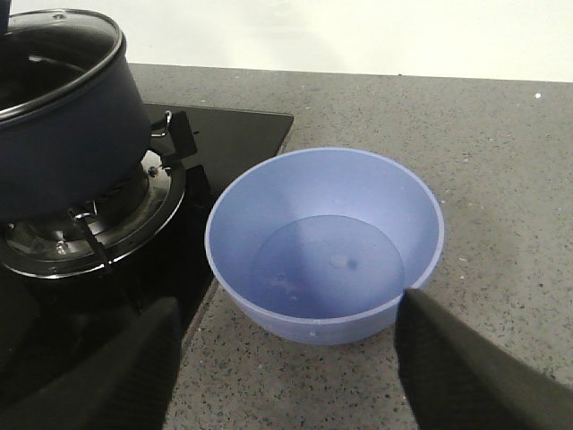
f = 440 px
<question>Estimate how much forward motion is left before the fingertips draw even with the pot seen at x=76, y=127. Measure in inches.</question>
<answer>about 7.4 in</answer>
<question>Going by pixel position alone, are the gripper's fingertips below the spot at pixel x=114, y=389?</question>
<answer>no</answer>
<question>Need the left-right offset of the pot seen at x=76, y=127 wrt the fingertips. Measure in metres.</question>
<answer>left 0.135 m</answer>
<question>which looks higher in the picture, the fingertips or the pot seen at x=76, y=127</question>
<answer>the pot seen at x=76, y=127</answer>
